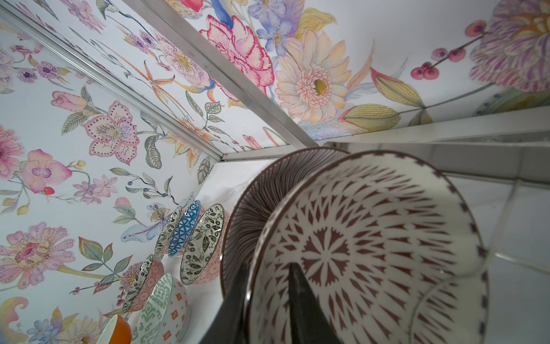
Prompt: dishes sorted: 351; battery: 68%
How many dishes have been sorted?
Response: 351 dishes

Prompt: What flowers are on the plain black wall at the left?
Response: The wall at the left isn't plain black; it is white with a colourful floral pattern.

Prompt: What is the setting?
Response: A tiled area with floral-patterned walls

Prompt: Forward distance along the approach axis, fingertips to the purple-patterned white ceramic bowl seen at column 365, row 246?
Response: 2.4 centimetres

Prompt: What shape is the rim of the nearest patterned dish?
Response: Its rim is round.

